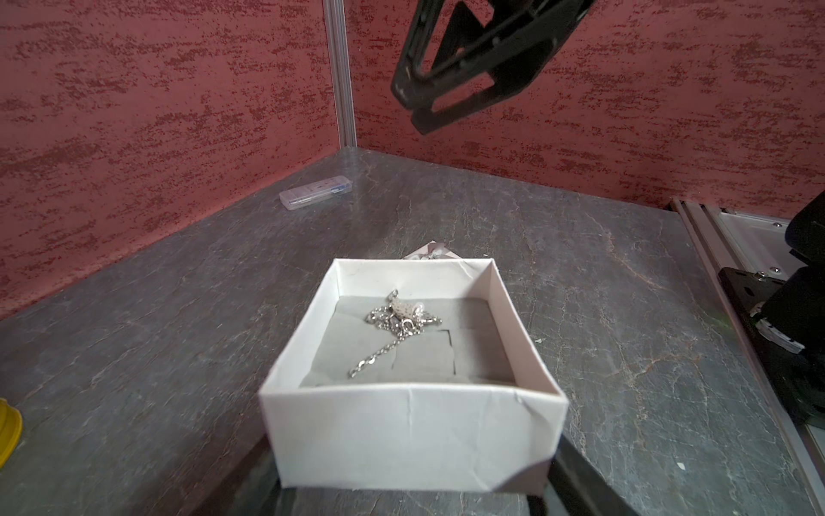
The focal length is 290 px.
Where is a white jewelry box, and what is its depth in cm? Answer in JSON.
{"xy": [410, 429], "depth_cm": 6.6}
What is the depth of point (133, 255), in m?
0.395
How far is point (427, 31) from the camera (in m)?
0.132
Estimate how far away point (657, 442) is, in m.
0.227
